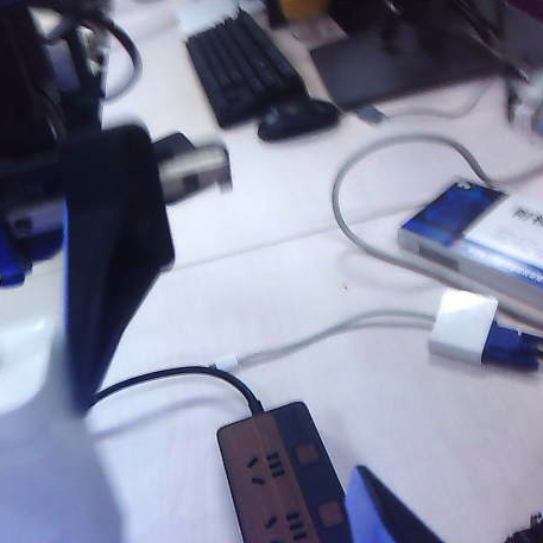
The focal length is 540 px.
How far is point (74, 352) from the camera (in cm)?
13.7
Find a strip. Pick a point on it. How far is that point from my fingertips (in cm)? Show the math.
Where the fingertips would meet: at (141, 466), depth ≈ 9.6 cm
Strip: at (286, 477), depth ≈ 36.2 cm
Forward = object depth - fingertip depth = 36.2 - 9.6 = 26.6 cm
Right of the fingertips ≈ 7.2 cm
Down from the fingertips ≈ 11.0 cm
Total distance = √(forward² + right² + down²) = √(26.6² + 7.2² + 11.0²) = 29.7 cm
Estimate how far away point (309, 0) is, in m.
0.940
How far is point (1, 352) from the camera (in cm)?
12.3
